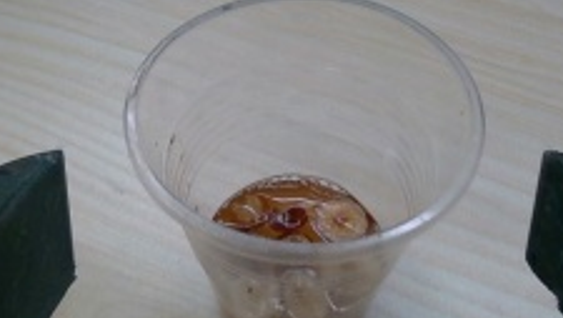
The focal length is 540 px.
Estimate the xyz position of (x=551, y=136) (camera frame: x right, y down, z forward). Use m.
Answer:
(0.109, -0.009, 0.226)

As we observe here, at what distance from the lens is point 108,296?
0.181 metres

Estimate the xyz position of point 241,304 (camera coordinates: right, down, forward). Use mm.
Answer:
(-10, 37, 138)

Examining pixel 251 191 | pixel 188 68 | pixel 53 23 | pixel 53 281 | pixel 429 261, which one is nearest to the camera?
pixel 53 281

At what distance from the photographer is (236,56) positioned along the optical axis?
5.25 inches

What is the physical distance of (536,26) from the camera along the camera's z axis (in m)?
0.266

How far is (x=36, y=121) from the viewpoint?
227mm

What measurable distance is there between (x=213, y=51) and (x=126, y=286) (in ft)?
0.313

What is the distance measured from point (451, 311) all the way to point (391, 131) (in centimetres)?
7.1

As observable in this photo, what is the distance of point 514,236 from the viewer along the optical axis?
19.7cm

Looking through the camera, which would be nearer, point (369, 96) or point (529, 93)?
point (369, 96)

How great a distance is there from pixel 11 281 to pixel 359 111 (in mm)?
101

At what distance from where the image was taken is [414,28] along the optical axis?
0.400 feet

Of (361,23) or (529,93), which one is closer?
(361,23)

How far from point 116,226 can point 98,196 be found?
0.052 feet

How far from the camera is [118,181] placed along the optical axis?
8.21 inches

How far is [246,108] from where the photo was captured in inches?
5.81
